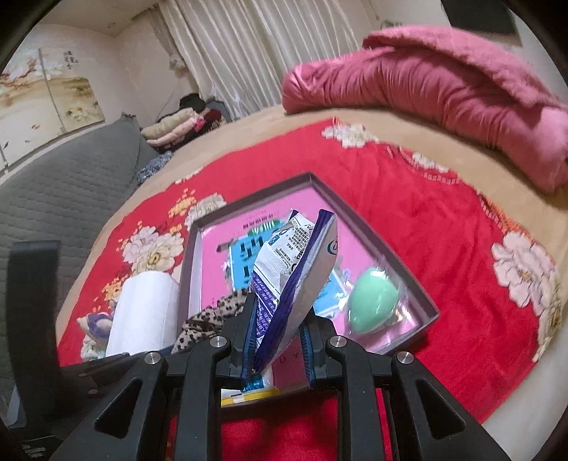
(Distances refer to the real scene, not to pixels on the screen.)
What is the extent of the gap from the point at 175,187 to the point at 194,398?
0.74m

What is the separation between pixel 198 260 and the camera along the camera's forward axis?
12.49 inches

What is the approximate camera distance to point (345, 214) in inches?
10.92

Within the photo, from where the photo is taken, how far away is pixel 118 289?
368 mm

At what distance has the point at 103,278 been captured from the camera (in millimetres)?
426

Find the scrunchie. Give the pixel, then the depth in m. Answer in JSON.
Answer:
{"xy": [209, 319], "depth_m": 0.174}

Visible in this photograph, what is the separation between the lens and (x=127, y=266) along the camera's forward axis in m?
0.43

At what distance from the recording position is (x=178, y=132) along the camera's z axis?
1590 mm

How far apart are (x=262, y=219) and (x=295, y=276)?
26.6 cm

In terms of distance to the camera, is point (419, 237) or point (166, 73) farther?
point (166, 73)

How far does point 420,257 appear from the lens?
0.20 metres

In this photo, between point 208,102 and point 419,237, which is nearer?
point 419,237

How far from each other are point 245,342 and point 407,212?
0.26 m

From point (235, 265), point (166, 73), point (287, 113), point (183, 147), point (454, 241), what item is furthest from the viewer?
point (166, 73)

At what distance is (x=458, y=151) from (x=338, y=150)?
28.5cm

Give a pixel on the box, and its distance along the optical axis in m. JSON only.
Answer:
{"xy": [378, 247], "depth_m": 0.208}

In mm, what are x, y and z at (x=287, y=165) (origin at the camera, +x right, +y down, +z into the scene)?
(17, -178, 487)

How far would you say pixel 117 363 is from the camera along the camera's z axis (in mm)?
114

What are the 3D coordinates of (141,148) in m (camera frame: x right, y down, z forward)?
(-1.134, -0.765, 1.402)
